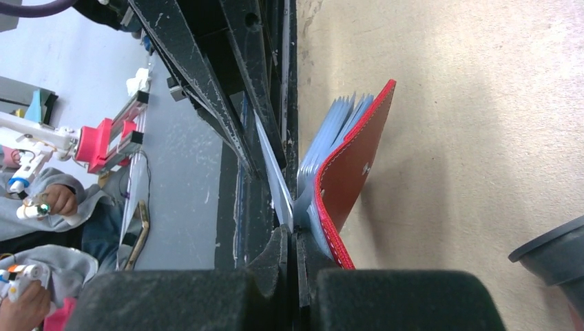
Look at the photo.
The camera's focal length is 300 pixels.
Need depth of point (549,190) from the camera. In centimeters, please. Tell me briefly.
Close to 15.5 cm.
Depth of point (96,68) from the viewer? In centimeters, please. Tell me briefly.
236.1 cm.
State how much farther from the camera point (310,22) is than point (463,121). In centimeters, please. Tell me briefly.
Approximately 14.1 cm.
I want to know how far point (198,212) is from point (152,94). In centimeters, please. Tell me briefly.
Close to 45.1 cm.
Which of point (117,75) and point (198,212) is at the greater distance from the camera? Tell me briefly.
Point (117,75) is the more distant one.
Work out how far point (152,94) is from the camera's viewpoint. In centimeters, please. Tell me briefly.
It's roughly 74.3 cm from the lens.
